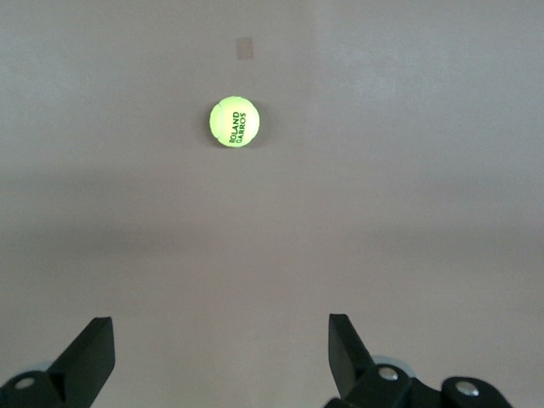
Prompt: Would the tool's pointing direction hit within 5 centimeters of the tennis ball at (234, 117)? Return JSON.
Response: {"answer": false}

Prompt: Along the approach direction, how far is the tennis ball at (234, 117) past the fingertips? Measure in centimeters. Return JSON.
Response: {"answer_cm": 32.5}

